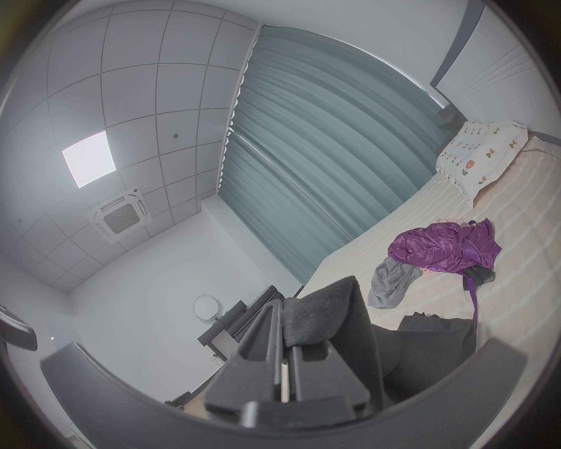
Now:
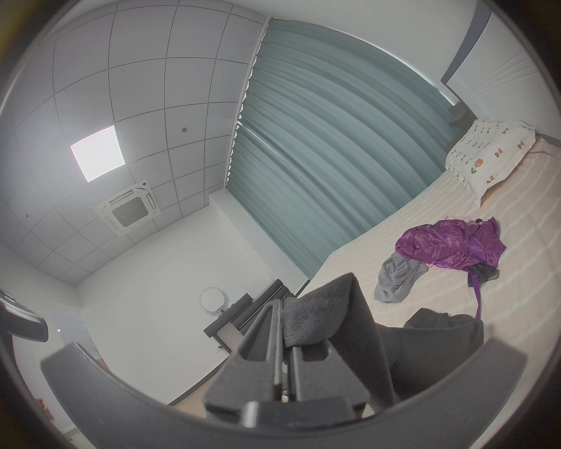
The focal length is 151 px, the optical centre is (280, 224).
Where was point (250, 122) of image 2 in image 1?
[241, 129]
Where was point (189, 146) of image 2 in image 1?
[181, 152]
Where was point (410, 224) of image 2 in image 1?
[402, 228]
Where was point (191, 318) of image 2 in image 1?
[185, 327]
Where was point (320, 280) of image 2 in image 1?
[317, 284]
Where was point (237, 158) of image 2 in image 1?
[228, 165]
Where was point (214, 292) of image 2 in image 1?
[207, 300]
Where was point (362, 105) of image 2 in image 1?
[352, 110]
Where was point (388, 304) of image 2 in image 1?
[382, 309]
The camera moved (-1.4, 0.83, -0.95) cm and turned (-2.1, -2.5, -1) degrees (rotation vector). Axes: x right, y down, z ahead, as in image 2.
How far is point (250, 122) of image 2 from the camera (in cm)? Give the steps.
In image 1: (241, 129)
Lens distortion: too large to triangulate
Depth by eye ≈ 207.2 cm
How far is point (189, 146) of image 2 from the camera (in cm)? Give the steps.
In image 1: (181, 152)
Lens distortion: too large to triangulate
Depth by eye ≈ 195.5 cm
